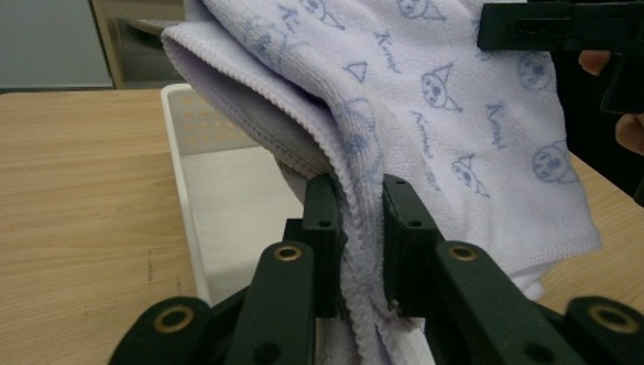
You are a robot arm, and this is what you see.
Q1. Depth-wise, which is further back, the towel at (426, 98) or the spot at (284, 143)?
a. the spot at (284, 143) b. the towel at (426, 98)
A1. b

Q2. Of the spot at (116, 41) and the spot at (105, 120), which lies nearer to the camera?
a. the spot at (116, 41) b. the spot at (105, 120)
A2. b

Q3. Give me the range from the camera to the spot at (353, 227).
a. 6.3cm b. 9.4cm c. 14.1cm
A3. b

